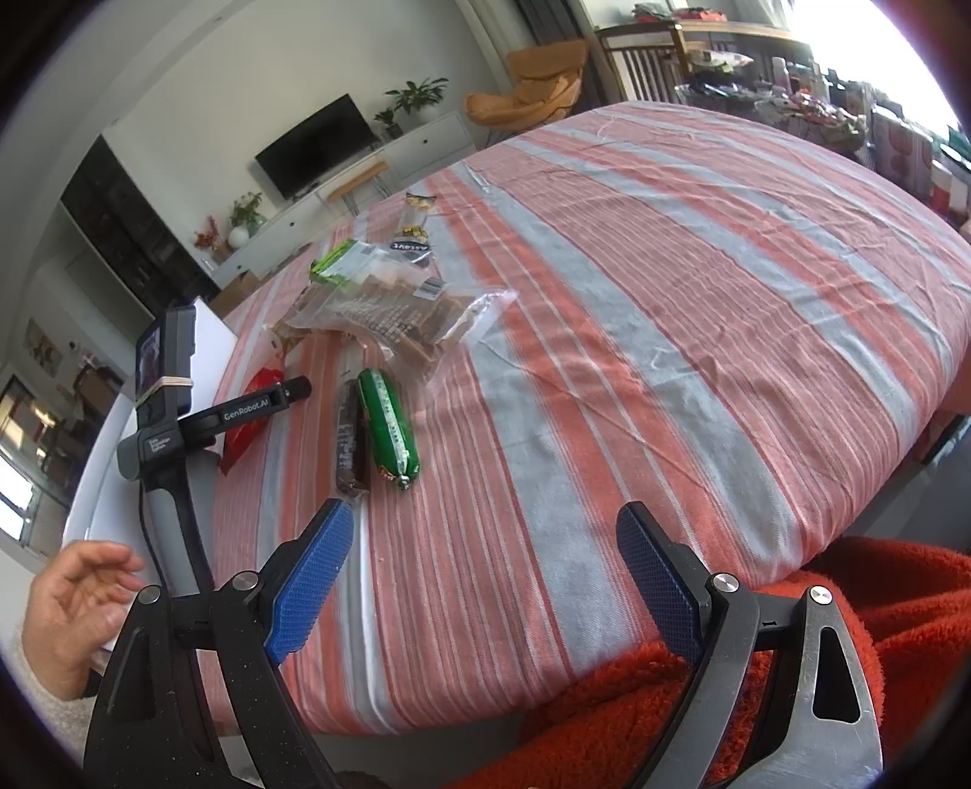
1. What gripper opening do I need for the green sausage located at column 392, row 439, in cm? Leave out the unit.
2.3
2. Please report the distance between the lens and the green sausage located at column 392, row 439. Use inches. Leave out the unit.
7.8
